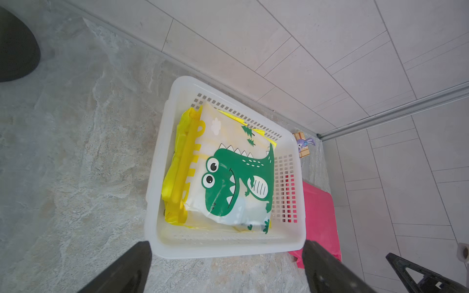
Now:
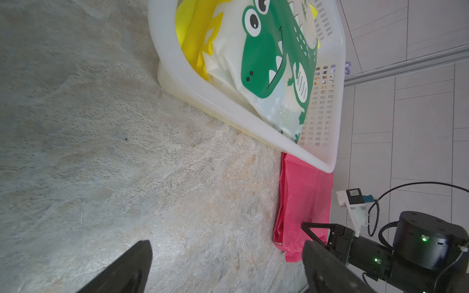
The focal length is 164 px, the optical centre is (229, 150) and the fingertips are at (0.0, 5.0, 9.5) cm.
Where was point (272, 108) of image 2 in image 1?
[237, 214]
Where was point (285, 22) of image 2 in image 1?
[233, 163]
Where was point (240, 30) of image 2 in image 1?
[201, 188]
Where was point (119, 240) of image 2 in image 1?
out of view
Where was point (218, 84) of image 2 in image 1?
[194, 217]
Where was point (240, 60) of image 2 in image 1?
[204, 202]
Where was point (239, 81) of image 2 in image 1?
[206, 212]
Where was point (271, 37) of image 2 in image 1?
[223, 180]
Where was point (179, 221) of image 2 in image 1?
out of view
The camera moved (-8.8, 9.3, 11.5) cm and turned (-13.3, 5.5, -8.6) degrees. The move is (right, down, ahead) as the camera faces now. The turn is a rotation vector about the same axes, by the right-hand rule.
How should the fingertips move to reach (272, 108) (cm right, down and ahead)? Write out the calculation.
In image 1: (237, 214)
Lens distortion: small, but non-square pixels can throw off triangulation
Depth by eye ≈ 22.1 cm
Right of the camera ≈ 5.8 cm
Down from the camera ≈ -5.4 cm
From the fingertips = (right, down, depth) - fingertips = (5.8, -5.4, 22.1) - (0.0, 5.0, 9.5) = (5.8, -10.4, 12.6) cm
Between the fingers? no
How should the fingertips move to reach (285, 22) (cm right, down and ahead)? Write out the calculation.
In image 1: (233, 163)
Lens distortion: small, but non-square pixels can throw off triangulation
Depth by eye ≈ 19.8 cm
Right of the camera ≈ 6.7 cm
Down from the camera ≈ -14.5 cm
From the fingertips = (right, down, depth) - fingertips = (6.7, -14.5, 19.8) - (0.0, 5.0, 9.5) = (6.7, -19.5, 10.3) cm
Between the fingers? no
